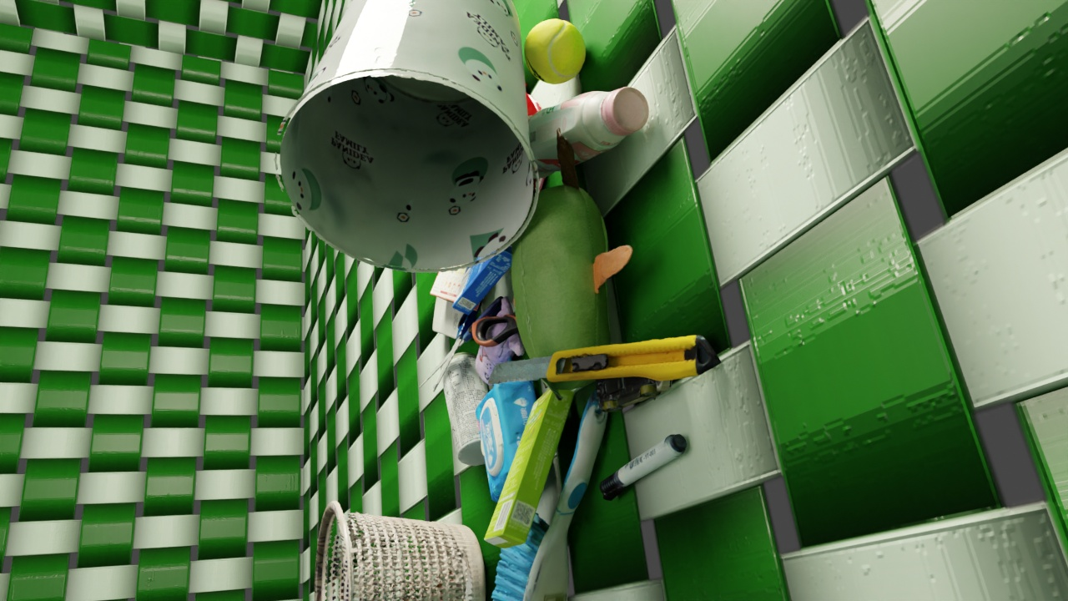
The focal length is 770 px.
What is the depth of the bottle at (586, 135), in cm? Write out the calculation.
Opposite edges: (530, 146), (648, 104)
Actual span parallel to the image plane ≈ 12.3 cm
Span in the image = √((648 - 530)² + (146 - 104)²) = 125 px
Distance = focal length × actual span / span in the image = 770 × 12.3 / 125 = 75.8 cm
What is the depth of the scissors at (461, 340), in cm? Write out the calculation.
Opposite edges: (503, 296), (430, 390)
Actual span parallel to the image plane ≈ 15.8 cm
Span in the image = √((503 - 430)² + (390 - 296)²) = 119 px
Distance = focal length × actual span / span in the image = 770 × 15.8 / 119 = 102.2 cm
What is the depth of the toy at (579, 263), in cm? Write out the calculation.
Opposite edges: (557, 132), (548, 366)
Actual span parallel to the image plane ≈ 22.5 cm
Span in the image = √((557 - 548)² + (366 - 132)²) = 234 px
Distance = focal length × actual span / span in the image = 770 × 22.5 / 234 = 74.0 cm
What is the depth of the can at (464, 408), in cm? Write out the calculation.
Opposite edges: (459, 352), (477, 465)
Actual span parallel to the image plane ≈ 15.0 cm
Span in the image = √((477 - 459)² + (465 - 352)²) = 114 px
Distance = focal length × actual span / span in the image = 770 × 15.0 / 114 = 101.3 cm
